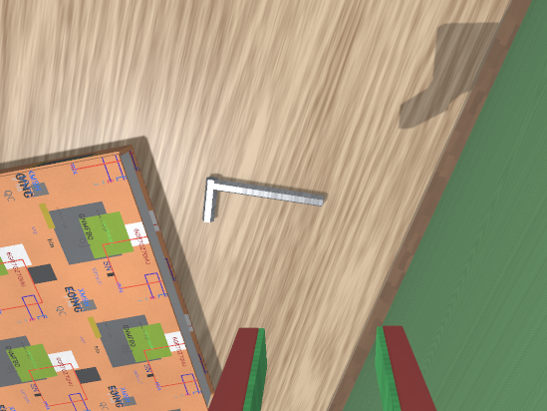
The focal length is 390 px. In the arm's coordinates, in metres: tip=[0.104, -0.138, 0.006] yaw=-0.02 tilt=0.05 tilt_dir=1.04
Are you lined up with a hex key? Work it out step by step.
Hex key: at (253, 192)
Going straight down, the gripper lands at: (313, 186)
Offset right in the image: about -0.027 m
Offset up in the image: about -0.001 m
Image right, in the arm's axes = (cos(yaw), sin(yaw)) = (cos(-0.02), sin(-0.02)) = (1.000, -0.020)
Image up, in the arm's axes = (-sin(yaw), cos(yaw)) = (0.020, 1.000)
Move = offset right * image right + offset up * image up = -0.027 * (1.000, -0.020) + (-0.001) * (0.020, 1.000) = (-0.027, 0.000) m
Target = tip + move = (0.104, -0.138) + (-0.027, 0.000) = (0.077, -0.138) m
Distance to move = sqrt((-0.027)^2 + 0.000^2) = 0.027 m
Lined up (within 0.02 m)? 0.027 >= 0.02, so no
